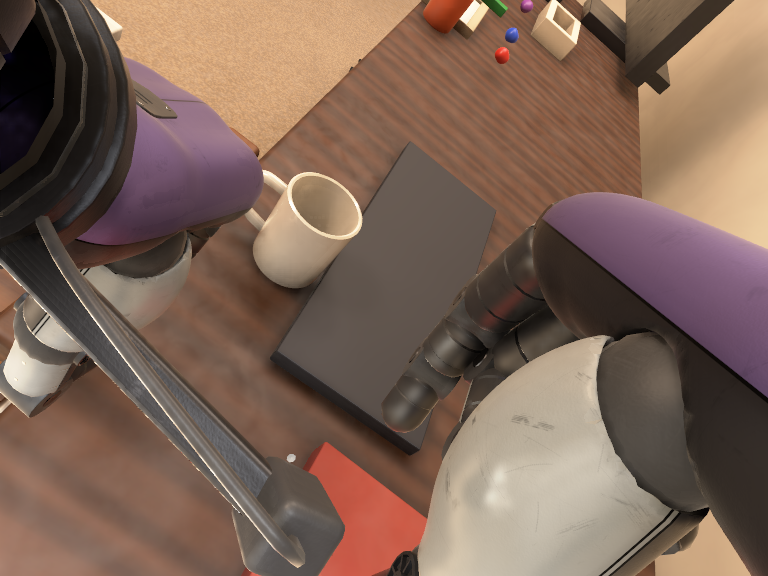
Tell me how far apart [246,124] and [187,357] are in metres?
1.552

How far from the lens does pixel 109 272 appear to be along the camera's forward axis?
0.237m

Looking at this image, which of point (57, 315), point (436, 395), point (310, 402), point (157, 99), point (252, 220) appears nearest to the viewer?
point (57, 315)

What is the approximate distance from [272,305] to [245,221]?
9.8cm

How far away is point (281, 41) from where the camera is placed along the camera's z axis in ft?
7.350

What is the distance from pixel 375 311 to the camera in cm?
58.1

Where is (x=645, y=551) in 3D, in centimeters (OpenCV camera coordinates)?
(5.6, 5.6, 12.1)

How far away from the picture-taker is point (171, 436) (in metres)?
0.136

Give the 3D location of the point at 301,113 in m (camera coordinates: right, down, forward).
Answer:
(-0.299, -0.632, 2.062)

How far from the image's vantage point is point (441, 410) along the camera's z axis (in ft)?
1.913

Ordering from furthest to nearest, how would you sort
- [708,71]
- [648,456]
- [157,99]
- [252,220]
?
[708,71], [252,220], [157,99], [648,456]

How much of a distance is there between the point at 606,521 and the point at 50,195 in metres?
0.150

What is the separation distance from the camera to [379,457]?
1.681 feet

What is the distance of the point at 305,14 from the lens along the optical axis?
2452 mm

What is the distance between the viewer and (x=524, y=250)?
0.224m

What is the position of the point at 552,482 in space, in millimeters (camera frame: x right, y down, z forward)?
(36, 42, 122)

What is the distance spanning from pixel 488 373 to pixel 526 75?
1.113 meters

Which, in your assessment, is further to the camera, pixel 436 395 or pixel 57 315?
pixel 436 395

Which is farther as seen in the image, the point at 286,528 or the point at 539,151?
the point at 539,151

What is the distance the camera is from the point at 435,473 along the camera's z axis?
0.537m

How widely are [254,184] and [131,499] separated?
239 millimetres

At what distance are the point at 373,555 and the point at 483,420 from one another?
342mm

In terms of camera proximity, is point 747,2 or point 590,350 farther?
point 747,2
